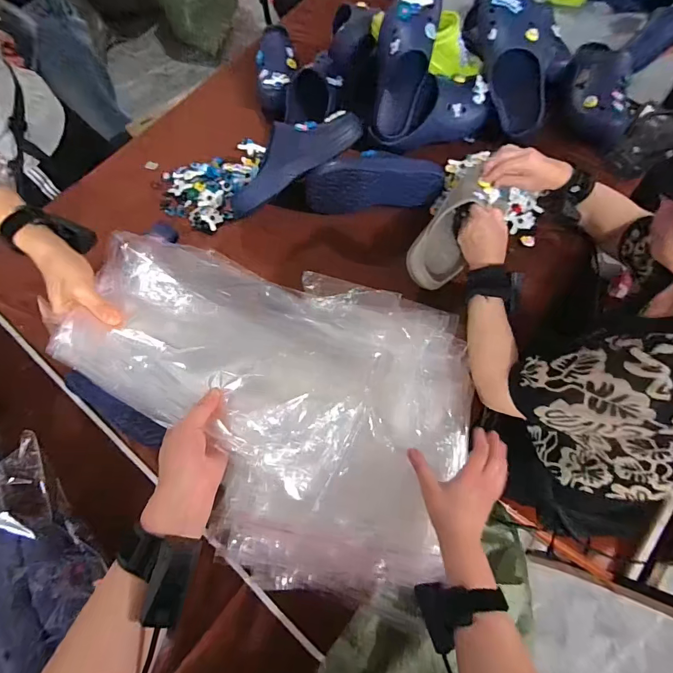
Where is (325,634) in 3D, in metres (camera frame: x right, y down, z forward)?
(-0.016, 0.431, 0.550)

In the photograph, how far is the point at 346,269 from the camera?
2.844 ft

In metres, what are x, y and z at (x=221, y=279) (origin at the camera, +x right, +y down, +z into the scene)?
(-0.173, -0.085, 0.584)

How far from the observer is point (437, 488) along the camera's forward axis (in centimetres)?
50.3

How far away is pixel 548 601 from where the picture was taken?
132.3 cm

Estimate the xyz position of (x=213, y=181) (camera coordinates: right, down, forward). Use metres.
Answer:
(-0.276, -0.344, 0.879)

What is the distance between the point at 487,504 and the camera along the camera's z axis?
1.642ft

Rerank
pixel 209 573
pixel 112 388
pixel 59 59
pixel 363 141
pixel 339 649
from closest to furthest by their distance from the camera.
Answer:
pixel 112 388 < pixel 209 573 < pixel 339 649 < pixel 363 141 < pixel 59 59

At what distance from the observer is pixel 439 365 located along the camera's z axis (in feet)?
2.14

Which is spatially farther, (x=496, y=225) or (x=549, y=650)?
(x=549, y=650)

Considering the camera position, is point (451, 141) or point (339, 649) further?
point (451, 141)

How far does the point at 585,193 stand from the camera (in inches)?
29.88

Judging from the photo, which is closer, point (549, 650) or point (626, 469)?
point (626, 469)

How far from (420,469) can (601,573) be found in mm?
751

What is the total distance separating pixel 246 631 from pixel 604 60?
135.1cm

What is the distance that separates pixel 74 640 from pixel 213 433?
0.21 m

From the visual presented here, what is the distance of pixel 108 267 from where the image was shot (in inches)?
20.39

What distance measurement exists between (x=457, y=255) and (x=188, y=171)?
24.47 inches

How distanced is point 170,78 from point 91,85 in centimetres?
99.2

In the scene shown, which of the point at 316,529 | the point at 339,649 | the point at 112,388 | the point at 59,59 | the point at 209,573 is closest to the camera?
the point at 112,388

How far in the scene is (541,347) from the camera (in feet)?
3.16

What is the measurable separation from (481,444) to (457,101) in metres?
0.75

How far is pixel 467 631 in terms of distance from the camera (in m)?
0.42
